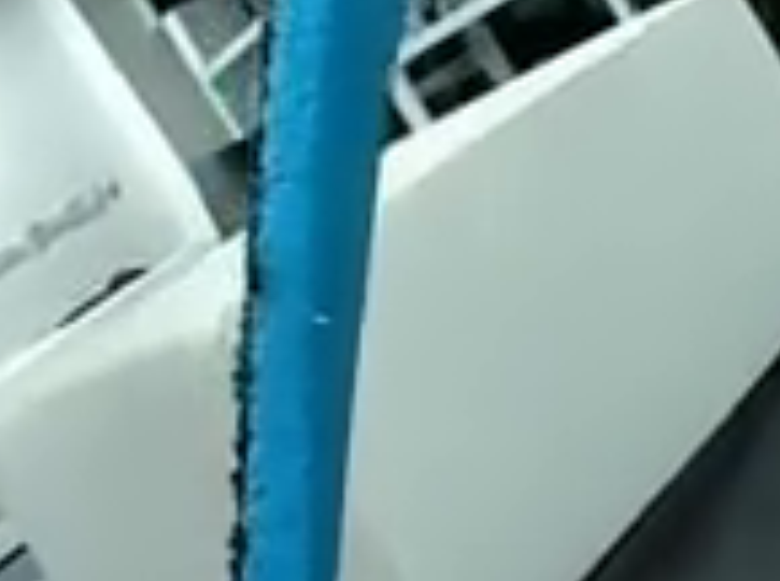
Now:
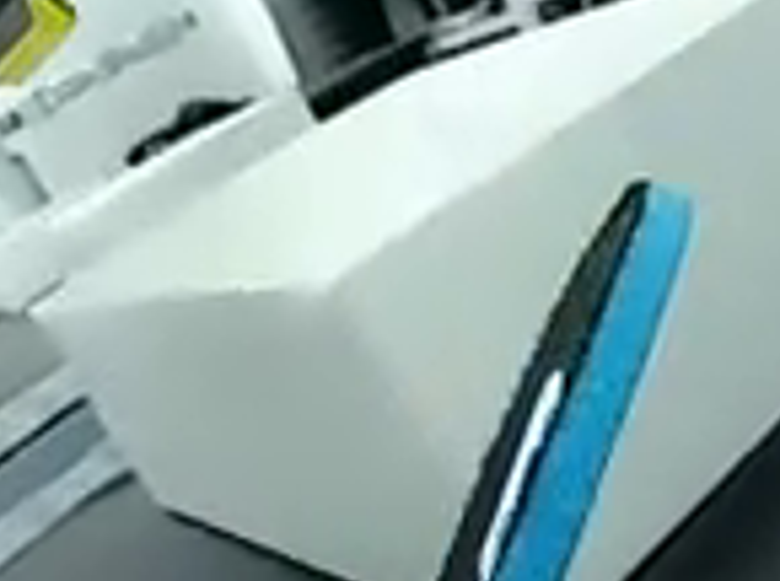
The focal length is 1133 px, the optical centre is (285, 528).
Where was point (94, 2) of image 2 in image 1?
[20, 177]
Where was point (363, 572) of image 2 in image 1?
out of view
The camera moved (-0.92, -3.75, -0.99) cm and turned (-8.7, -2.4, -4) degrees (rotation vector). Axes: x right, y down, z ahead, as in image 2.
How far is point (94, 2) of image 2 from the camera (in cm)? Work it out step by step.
Same point in image 1: (20, 177)
Lens distortion: too large to triangulate
Estimated depth ≈ 446.5 cm
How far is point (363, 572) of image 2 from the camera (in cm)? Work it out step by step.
Same point in image 1: out of view, so can't triangulate
Estimated depth ≈ 44.3 cm
